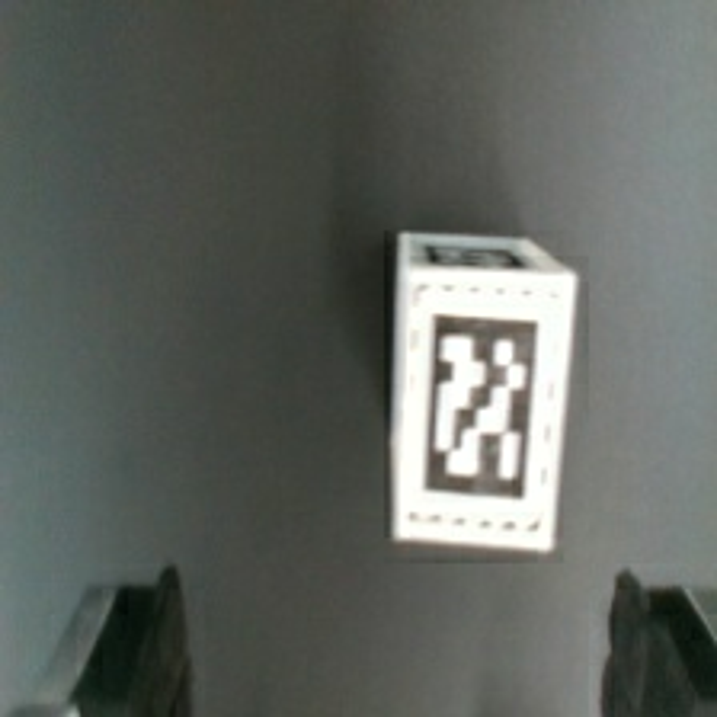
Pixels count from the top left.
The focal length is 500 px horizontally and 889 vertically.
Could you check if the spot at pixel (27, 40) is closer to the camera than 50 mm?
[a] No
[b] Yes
[a] No

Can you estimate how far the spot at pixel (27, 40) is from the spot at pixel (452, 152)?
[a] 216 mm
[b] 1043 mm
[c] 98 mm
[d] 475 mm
[c] 98 mm

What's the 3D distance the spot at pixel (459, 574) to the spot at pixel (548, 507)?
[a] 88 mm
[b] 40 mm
[b] 40 mm

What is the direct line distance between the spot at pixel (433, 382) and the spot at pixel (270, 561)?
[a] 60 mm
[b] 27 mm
[a] 60 mm

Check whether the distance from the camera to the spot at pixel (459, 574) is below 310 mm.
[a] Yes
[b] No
[a] Yes

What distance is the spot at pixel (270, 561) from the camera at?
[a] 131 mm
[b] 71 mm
[a] 131 mm

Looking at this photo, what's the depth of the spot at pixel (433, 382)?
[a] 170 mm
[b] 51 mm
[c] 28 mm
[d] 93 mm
[d] 93 mm

